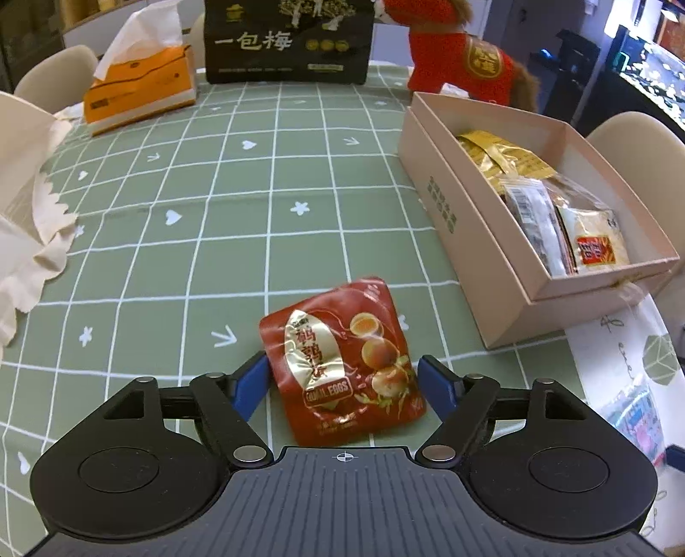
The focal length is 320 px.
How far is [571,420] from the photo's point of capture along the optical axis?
0.06m

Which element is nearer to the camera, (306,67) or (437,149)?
(437,149)

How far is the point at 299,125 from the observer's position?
299 millimetres

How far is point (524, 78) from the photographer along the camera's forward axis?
0.992 ft

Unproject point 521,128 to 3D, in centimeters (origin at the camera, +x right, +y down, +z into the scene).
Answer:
(18.0, -15.7, 26.0)

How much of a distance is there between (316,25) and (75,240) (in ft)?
1.24

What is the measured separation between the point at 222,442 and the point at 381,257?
0.538 feet

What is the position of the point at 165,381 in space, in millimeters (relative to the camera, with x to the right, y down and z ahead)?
(-97, 54, 151)

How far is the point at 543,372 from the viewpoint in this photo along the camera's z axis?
0.551 feet

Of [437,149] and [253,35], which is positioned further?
[253,35]

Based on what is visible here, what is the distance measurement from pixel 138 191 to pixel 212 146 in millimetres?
85

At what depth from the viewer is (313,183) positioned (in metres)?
0.25

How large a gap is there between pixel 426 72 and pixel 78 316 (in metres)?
0.43

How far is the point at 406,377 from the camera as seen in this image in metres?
0.13

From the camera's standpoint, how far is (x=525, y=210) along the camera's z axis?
0.20 meters

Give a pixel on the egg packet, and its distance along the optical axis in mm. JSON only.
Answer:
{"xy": [340, 362], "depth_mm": 132}

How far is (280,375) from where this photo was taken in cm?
12.8

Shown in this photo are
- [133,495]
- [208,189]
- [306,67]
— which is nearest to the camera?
[133,495]
